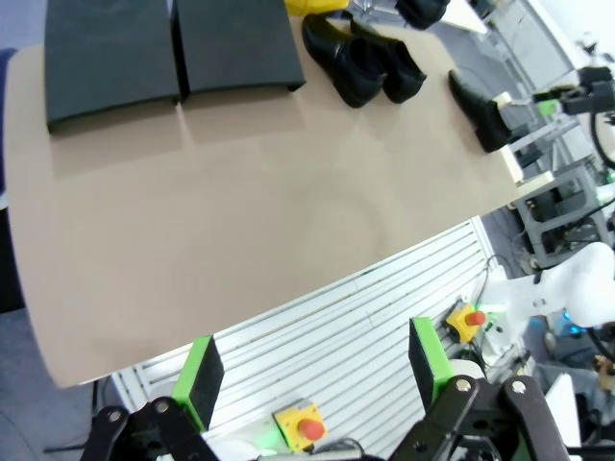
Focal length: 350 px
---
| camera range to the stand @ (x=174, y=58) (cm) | 47.4 |
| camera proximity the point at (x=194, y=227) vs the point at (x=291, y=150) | point at (x=194, y=227) |
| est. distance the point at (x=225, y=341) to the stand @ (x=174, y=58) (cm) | 50.1 |
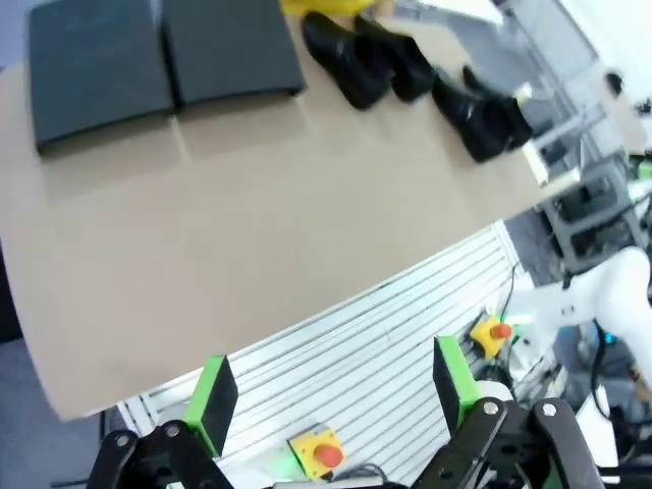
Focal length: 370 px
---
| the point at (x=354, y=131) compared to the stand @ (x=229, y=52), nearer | stand @ (x=229, y=52) |
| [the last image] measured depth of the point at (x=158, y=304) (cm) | 45.9 |
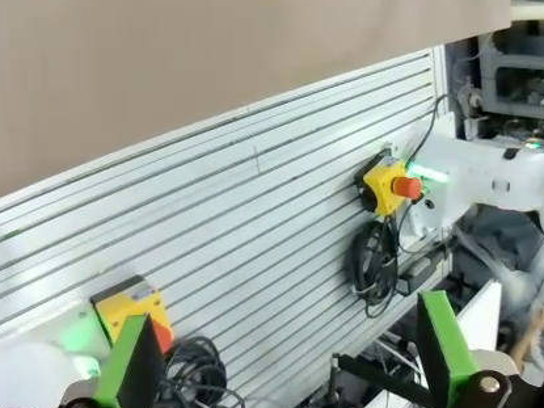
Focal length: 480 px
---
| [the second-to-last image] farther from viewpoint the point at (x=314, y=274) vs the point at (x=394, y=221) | point at (x=394, y=221) |
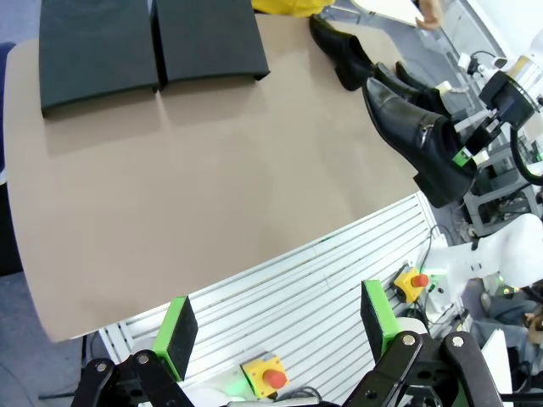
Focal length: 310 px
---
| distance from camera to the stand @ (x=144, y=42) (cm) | 46.2 |
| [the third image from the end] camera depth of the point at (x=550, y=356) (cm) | 98.5 |
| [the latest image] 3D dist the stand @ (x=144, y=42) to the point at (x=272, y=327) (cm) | 64.4 |
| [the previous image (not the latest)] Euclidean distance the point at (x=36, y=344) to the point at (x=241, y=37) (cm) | 41.7 |
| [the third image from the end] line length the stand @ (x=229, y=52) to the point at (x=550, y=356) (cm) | 116.8 |
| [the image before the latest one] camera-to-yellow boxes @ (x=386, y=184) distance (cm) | 80.1 |
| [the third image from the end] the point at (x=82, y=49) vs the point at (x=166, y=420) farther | point at (x=166, y=420) |
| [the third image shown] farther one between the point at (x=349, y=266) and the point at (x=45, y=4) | point at (x=349, y=266) |
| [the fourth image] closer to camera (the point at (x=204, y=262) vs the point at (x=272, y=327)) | point at (x=204, y=262) |
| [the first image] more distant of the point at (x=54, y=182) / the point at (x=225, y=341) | point at (x=225, y=341) |
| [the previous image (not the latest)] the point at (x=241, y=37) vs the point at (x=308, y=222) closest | point at (x=241, y=37) |
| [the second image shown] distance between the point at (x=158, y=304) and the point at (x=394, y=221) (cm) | 42.4 |
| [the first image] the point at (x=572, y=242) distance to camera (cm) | 221.9 |
